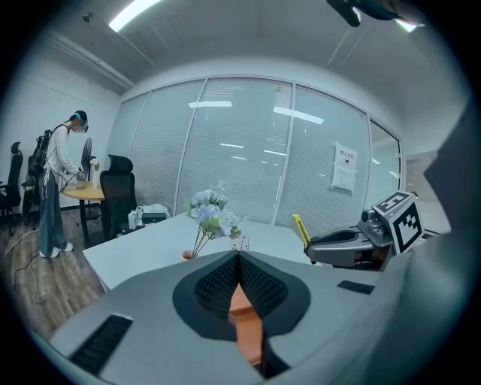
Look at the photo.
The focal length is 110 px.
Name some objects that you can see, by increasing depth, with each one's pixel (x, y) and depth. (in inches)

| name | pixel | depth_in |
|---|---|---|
| blue flower bouquet | [207, 208] | 9.8 |
| terracotta flower pot | [187, 255] | 10.9 |
| white plastic bag | [156, 207] | 45.2 |

